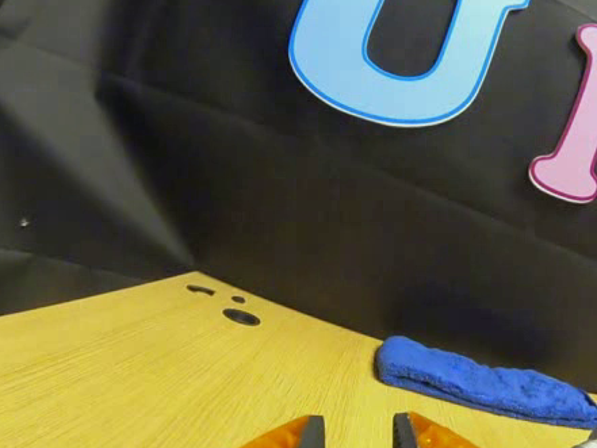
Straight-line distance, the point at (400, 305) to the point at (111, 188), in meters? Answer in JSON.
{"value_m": 0.556}

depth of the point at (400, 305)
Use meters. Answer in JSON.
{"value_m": 0.710}

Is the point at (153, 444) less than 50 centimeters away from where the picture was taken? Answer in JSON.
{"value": true}

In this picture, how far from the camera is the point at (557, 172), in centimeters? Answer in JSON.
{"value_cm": 61.1}

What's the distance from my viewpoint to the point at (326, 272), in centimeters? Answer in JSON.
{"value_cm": 73.2}

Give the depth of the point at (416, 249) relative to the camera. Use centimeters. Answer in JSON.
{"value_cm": 68.7}

